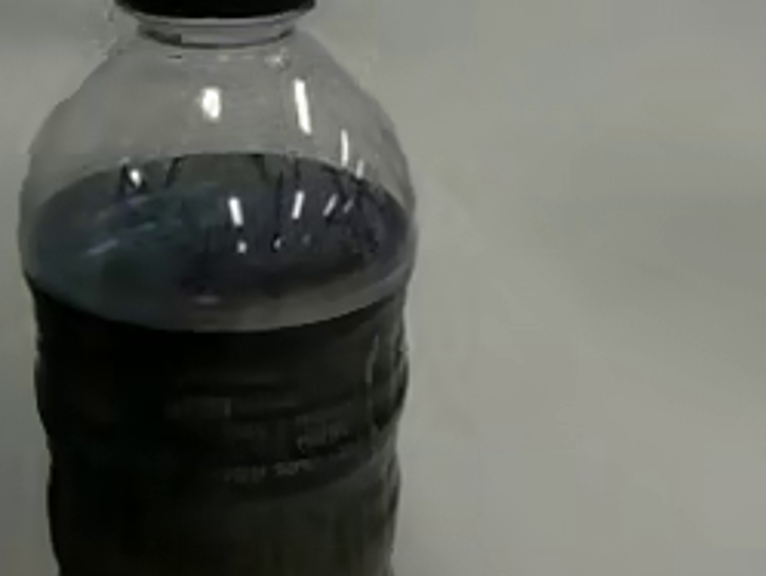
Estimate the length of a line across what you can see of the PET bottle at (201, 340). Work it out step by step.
Physical size ~ 6.3 cm
Opposite edges: (38, 340), (407, 340)
Size in the image = 407 - 38 = 369 px
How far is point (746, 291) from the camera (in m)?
0.453
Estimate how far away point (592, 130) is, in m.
0.593
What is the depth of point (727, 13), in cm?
79.2
